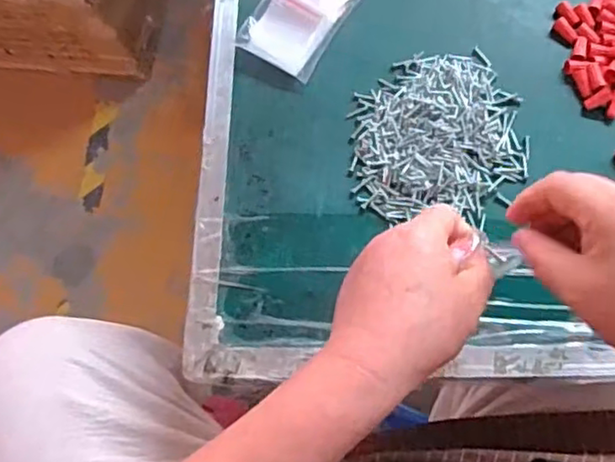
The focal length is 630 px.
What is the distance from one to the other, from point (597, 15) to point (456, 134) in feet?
0.548

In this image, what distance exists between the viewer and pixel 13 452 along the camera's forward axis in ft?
1.792

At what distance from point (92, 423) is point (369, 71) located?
35.1 cm

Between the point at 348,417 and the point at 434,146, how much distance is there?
0.232 meters

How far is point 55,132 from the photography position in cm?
135.8

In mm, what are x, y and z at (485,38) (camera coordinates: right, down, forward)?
(151, -163, 502)

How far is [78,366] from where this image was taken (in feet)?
1.847

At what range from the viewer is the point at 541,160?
477mm

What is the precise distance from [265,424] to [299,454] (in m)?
0.022

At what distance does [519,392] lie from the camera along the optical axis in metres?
0.550

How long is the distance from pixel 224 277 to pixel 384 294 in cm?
17.3

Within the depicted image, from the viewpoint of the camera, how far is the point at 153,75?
4.319 feet

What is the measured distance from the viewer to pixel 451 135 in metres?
0.475

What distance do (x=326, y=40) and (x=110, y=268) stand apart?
0.907 m

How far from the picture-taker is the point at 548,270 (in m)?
0.340

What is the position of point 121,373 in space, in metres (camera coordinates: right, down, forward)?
(-0.153, 0.115, 0.577)

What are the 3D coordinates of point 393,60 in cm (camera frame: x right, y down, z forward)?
(7.3, -14.4, 50.7)

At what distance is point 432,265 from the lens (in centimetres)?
34.6
